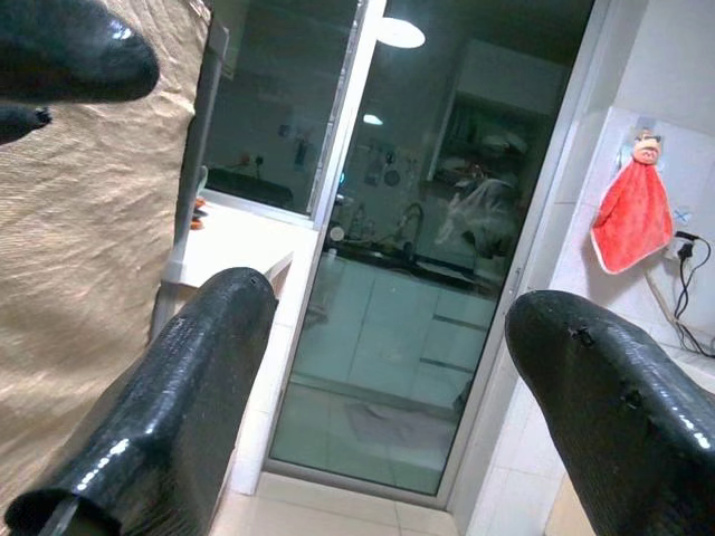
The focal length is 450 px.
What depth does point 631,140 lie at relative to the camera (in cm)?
107.5

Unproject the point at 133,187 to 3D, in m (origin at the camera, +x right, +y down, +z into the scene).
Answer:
(-0.178, -0.066, 0.377)

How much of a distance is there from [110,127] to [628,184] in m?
1.10

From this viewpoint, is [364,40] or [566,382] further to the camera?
[364,40]

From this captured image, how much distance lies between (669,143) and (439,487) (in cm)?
108.5

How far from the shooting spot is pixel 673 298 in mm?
1098

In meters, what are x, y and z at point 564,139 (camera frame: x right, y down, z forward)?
(0.555, -0.335, 1.186)

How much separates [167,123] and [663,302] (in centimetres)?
117.3

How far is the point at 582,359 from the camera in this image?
0.07m

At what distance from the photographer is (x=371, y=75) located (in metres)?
1.20

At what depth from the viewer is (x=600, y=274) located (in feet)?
3.68

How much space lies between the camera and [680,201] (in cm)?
107.0

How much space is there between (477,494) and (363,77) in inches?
43.51

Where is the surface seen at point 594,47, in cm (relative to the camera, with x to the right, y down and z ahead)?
(61.7, -55.8, 115.4)

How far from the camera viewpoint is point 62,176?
29.3 centimetres

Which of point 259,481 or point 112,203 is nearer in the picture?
point 112,203

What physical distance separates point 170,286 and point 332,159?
66.6cm

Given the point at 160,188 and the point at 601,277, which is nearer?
the point at 160,188

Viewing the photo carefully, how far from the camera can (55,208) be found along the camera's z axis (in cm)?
29.4

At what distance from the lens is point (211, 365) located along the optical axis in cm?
6.8

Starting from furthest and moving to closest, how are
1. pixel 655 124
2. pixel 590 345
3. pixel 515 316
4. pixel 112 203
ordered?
pixel 655 124, pixel 112 203, pixel 515 316, pixel 590 345

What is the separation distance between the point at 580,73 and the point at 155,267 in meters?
1.17

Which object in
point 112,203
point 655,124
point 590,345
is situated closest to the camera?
point 590,345
